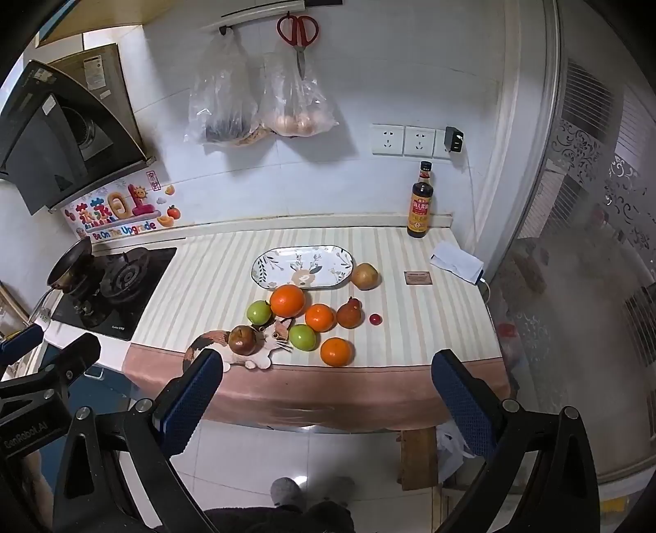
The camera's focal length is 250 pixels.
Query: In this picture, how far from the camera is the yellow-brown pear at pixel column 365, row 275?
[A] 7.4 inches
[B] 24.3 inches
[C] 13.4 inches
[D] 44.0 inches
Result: B
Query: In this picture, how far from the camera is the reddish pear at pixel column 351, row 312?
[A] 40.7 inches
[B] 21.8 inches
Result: B
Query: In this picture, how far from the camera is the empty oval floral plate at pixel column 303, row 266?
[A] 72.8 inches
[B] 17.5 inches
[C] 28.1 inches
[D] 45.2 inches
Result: C
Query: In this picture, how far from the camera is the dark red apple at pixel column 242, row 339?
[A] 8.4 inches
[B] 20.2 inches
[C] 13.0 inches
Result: B
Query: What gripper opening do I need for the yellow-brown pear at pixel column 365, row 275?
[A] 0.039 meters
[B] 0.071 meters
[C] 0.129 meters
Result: B
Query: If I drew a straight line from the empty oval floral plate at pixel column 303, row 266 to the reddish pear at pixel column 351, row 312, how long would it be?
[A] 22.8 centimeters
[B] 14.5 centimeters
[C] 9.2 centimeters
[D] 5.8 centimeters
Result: A
